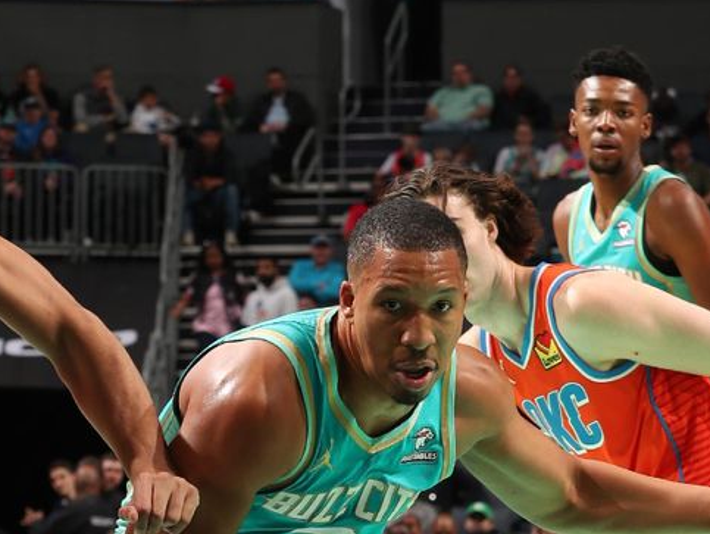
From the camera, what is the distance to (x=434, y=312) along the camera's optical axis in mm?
3401

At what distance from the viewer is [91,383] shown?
137 inches

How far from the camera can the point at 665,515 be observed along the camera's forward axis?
3.88 metres

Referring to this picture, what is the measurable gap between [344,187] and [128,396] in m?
14.5

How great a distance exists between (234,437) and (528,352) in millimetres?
1707

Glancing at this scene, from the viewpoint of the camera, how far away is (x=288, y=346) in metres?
3.48

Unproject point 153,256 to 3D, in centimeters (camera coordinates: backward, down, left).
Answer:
(-1625, -9, 180)

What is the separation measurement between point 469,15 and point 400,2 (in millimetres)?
2708

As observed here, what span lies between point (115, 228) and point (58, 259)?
0.72 m

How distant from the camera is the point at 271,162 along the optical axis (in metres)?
17.8

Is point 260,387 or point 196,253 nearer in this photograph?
point 260,387

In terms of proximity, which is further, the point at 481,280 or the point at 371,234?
the point at 481,280

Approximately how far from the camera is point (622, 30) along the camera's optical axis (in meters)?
18.6

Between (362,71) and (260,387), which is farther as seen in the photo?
(362,71)

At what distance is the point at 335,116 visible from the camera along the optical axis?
19576 millimetres

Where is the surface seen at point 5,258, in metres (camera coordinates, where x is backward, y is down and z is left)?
(-3.58, -0.02, 0.69)

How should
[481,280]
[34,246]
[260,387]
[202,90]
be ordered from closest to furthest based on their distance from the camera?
[260,387]
[481,280]
[34,246]
[202,90]

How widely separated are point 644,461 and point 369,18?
16.3 m

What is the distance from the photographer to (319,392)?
11.4 ft

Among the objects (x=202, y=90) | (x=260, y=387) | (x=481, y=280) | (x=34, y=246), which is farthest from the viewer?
(x=202, y=90)

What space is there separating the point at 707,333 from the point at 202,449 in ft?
5.23

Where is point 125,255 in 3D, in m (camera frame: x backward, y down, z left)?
(-16.16, -0.10, 2.04)

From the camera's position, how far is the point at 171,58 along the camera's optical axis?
19.3 m
